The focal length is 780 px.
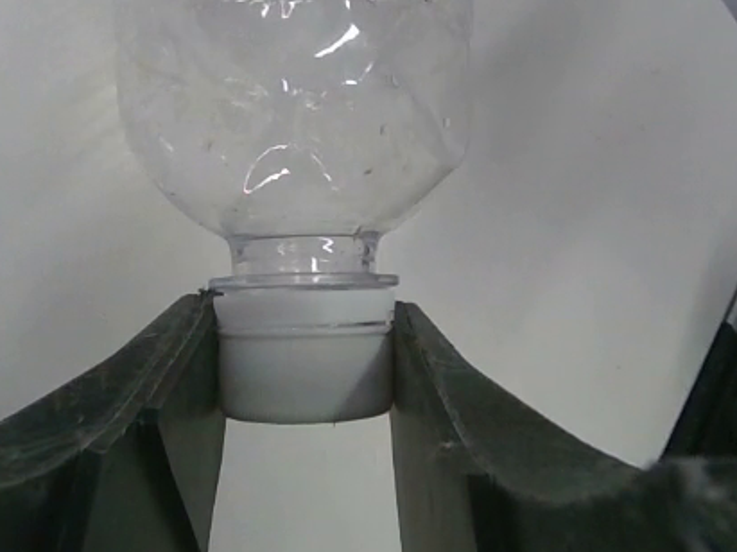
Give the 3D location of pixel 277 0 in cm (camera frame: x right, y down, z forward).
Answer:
(-1.5, -4.5, 12.3)

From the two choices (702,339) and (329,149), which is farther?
(702,339)

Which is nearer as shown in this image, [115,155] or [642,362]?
[115,155]

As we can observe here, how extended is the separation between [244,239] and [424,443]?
0.057 meters

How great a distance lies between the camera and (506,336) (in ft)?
1.228

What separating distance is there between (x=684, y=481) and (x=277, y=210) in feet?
0.327

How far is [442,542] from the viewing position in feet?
0.243

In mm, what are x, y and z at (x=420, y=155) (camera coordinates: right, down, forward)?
(9, -20, 130)

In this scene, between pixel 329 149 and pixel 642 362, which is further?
pixel 642 362

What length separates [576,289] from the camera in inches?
16.10

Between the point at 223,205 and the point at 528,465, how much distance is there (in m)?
0.072

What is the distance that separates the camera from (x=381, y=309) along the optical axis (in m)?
0.131

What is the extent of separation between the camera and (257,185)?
127 mm

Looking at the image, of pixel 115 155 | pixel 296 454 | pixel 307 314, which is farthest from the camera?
pixel 296 454

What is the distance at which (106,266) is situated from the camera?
0.889 feet

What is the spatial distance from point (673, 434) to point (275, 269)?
1.192 feet

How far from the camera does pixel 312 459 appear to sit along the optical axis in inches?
11.99

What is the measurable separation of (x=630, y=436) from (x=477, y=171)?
0.520ft

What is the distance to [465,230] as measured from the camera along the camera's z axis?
0.371m

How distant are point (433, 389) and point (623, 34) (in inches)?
17.32

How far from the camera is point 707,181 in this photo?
1.633 ft

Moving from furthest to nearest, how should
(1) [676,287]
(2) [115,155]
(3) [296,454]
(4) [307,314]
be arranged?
(1) [676,287]
(3) [296,454]
(2) [115,155]
(4) [307,314]

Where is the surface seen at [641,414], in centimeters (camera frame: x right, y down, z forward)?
(14.2, 7.2, 41.9)
